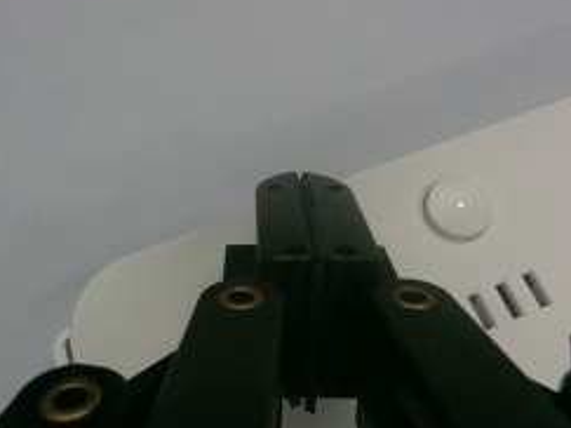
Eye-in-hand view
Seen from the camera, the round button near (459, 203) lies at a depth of 11.2 cm.
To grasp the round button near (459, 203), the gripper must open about 1.4 cm.
